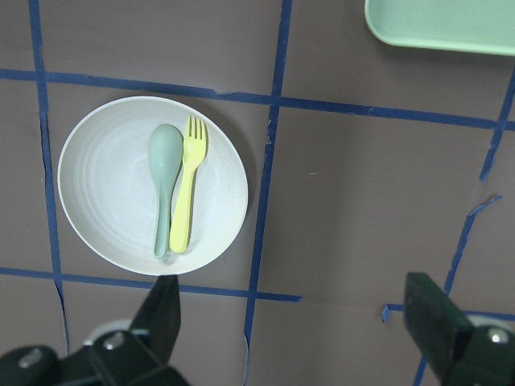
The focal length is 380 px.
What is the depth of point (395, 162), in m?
0.408
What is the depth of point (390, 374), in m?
0.508
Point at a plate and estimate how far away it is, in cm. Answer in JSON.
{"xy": [105, 180], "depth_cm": 41.3}
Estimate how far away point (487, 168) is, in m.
0.412
